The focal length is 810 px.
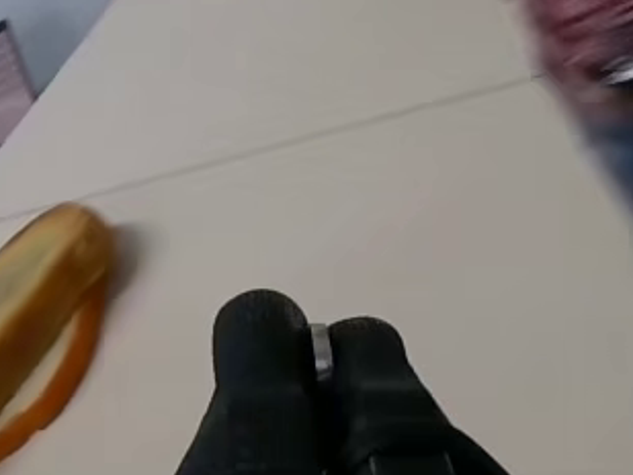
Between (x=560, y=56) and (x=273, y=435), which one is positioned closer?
(x=273, y=435)

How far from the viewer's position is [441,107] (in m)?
0.29

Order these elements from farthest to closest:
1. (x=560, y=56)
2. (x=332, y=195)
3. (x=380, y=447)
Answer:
1. (x=332, y=195)
2. (x=560, y=56)
3. (x=380, y=447)

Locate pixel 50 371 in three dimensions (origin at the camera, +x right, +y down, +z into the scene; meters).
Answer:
(-0.109, 0.055, 0.317)

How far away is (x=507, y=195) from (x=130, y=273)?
0.19 metres

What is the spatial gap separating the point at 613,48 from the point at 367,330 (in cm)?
7.1

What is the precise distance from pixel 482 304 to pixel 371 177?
0.290ft

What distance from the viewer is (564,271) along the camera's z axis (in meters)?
0.20

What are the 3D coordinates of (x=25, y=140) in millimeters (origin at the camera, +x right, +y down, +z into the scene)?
(-246, -83, 665)

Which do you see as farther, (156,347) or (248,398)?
(156,347)

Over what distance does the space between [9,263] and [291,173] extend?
0.16 metres

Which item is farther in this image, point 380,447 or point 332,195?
point 332,195

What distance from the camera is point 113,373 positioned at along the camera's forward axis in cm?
30.9

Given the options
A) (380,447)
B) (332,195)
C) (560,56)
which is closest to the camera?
(380,447)

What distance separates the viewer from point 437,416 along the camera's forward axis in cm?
7.6

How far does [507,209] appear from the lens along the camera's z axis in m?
0.23

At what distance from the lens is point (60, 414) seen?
0.31m

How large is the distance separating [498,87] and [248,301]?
8.00 inches

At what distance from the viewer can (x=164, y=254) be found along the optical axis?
1.148 ft

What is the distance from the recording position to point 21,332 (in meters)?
0.33

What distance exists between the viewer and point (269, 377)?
0.265ft

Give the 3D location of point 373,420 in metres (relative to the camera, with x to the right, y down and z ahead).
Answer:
(0.005, 0.017, 0.074)

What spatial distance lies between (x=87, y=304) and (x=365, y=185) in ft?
0.45
